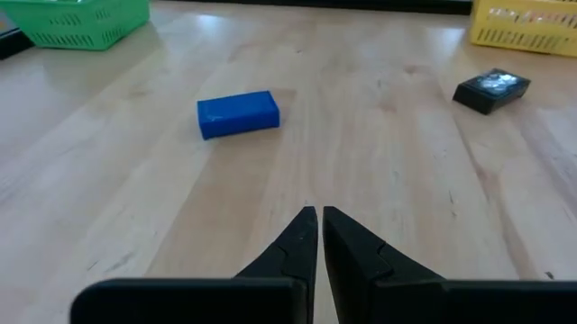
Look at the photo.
farther from viewpoint the surface at (x=126, y=13) vs the surface at (x=463, y=268) - the surface at (x=126, y=13)
distance from the surface at (x=137, y=223) to the surface at (x=178, y=26) - 35 centimeters
z offset the surface at (x=219, y=49) from the surface at (x=137, y=223) - 19 centimeters
